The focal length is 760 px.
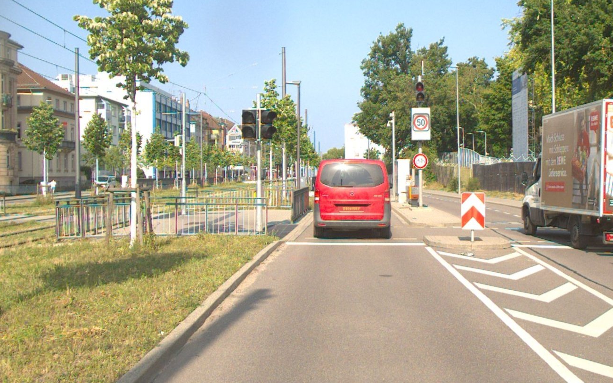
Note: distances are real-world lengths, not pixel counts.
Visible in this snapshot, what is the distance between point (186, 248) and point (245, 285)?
5.17 metres

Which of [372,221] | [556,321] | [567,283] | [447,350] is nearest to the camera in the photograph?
[447,350]

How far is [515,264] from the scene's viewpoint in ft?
42.6

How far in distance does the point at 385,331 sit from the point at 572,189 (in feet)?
34.0

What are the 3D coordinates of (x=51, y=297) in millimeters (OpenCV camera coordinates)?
(-2951, 1174, 9145)

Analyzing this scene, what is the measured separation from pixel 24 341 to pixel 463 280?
649cm

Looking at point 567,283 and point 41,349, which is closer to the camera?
point 41,349

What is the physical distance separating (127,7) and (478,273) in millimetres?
8028

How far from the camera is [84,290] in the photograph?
372 inches

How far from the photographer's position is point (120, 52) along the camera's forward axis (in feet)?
47.4

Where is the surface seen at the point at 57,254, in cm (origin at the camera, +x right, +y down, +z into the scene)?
(-487, 118, 1542)

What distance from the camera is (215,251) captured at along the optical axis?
14.5 m

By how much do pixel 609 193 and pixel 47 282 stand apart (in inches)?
403

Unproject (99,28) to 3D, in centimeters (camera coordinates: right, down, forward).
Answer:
(-377, -285, 1418)

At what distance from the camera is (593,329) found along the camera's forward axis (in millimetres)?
7475

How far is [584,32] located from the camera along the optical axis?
141 ft

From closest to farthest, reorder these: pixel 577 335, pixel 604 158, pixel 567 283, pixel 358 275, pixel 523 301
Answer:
1. pixel 577 335
2. pixel 523 301
3. pixel 567 283
4. pixel 358 275
5. pixel 604 158

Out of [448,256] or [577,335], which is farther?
[448,256]

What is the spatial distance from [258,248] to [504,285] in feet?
18.6

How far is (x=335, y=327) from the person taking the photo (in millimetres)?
7602

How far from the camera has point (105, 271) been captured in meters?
11.6

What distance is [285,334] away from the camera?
735 cm

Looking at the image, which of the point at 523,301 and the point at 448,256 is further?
the point at 448,256
